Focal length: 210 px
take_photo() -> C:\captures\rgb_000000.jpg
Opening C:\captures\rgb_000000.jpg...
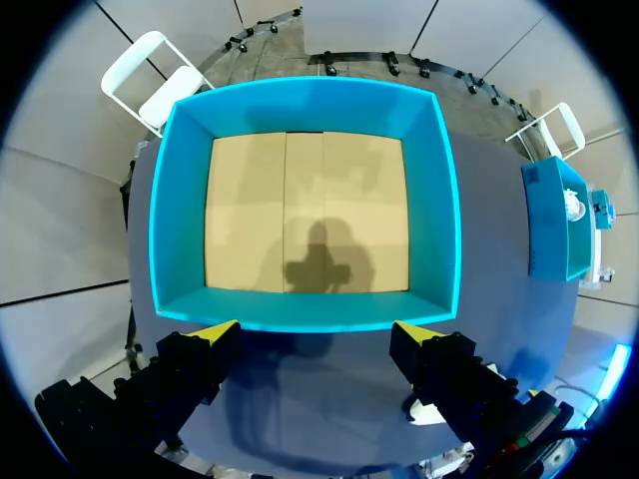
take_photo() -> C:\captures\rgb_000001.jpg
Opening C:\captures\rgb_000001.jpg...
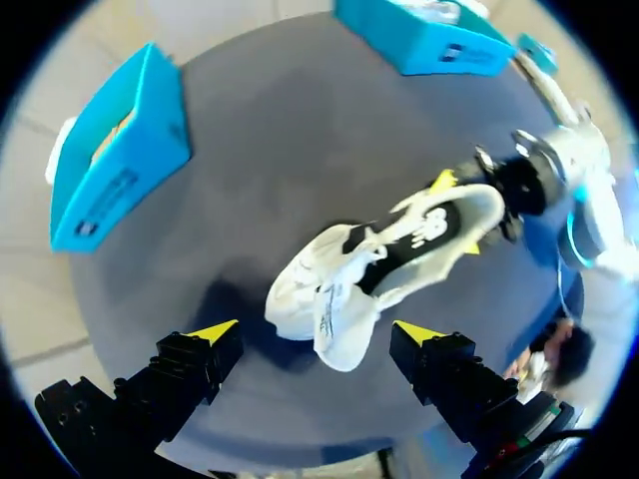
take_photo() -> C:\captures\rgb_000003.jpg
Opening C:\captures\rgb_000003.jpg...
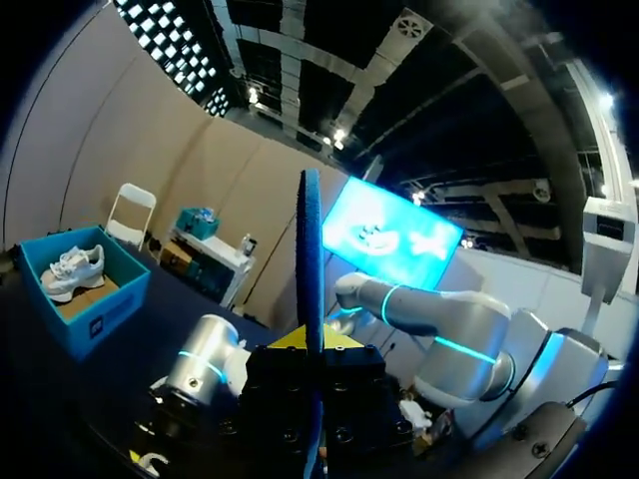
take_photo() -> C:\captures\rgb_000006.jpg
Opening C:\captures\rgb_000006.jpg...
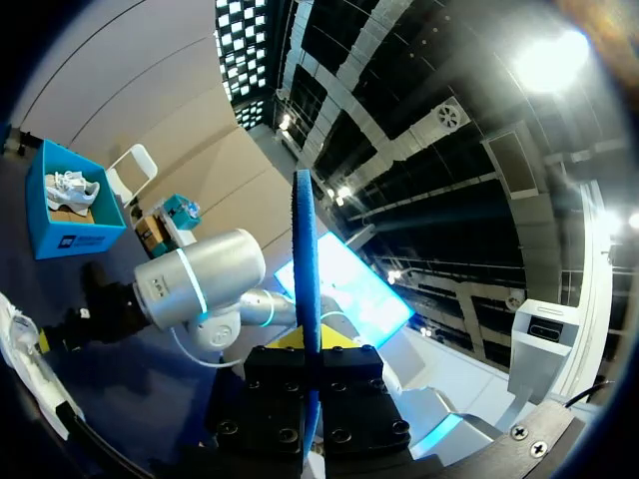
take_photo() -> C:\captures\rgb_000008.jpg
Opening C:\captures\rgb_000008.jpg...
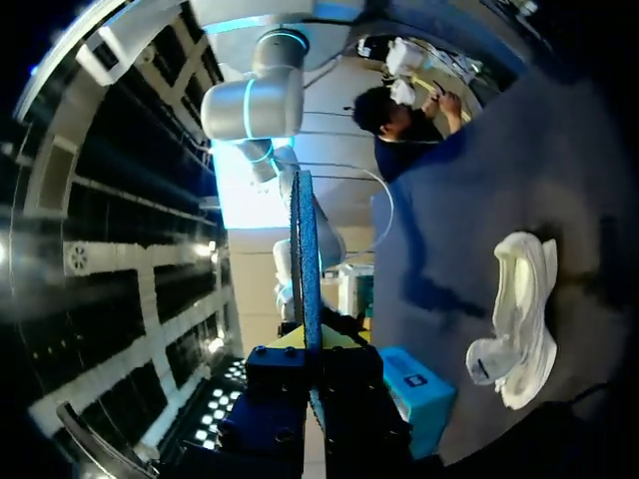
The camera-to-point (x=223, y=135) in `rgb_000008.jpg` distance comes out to 31.7 cm.
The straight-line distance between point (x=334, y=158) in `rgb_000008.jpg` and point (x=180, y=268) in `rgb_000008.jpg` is 507.6 cm.
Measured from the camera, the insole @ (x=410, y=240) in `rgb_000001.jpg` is 23.4 cm away.
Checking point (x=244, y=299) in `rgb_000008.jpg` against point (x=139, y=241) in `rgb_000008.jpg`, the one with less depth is point (x=244, y=299) in `rgb_000008.jpg`.
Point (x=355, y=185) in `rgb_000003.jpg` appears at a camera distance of 169.5 cm.
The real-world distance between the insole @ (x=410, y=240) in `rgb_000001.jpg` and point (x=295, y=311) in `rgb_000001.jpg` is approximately 15.4 cm.
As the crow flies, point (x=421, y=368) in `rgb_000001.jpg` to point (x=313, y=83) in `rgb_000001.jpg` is 39.0 cm.
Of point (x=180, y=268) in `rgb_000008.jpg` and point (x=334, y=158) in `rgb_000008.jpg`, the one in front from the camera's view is point (x=334, y=158) in `rgb_000008.jpg`.
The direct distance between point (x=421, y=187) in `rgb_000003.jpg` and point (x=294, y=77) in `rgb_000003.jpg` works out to 523.1 cm.
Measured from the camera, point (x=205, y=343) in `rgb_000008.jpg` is 561.2 cm away.
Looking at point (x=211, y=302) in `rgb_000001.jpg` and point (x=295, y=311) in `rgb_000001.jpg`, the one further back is point (x=211, y=302) in `rgb_000001.jpg`.
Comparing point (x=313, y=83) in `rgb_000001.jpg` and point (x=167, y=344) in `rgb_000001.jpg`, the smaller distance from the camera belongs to point (x=167, y=344) in `rgb_000001.jpg`.
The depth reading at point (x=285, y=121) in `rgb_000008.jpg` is 30.9 cm.
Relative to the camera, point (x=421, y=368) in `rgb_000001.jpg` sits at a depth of 6.7 cm.
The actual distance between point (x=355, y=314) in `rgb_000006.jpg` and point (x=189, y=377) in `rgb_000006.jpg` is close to 120.4 cm.
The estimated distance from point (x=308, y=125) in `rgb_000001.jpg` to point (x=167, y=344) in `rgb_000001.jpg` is 31.1 cm.
